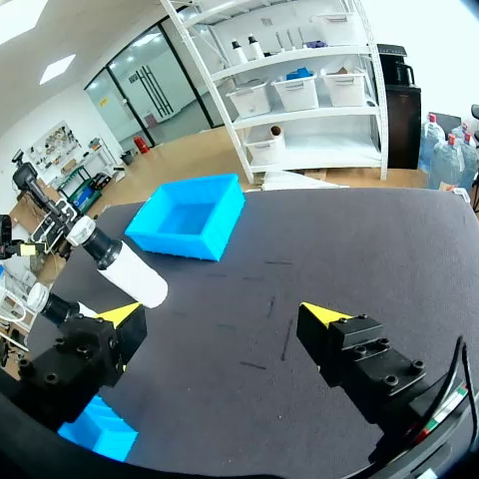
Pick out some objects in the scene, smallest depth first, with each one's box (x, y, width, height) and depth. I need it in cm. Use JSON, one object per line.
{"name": "blue plastic bin", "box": [125, 175, 119, 85], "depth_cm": 48.6}
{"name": "white storage basket", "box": [321, 72, 45, 35], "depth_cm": 88.5}
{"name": "white metal shelf", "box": [233, 99, 146, 31], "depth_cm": 104.1}
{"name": "white storage basket", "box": [271, 75, 47, 37], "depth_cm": 105.2}
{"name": "white storage basket", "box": [227, 81, 43, 37], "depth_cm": 124.5}
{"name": "white metal shelf", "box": [250, 135, 132, 38], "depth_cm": 148.4}
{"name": "white storage basket", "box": [244, 126, 42, 40], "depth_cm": 148.5}

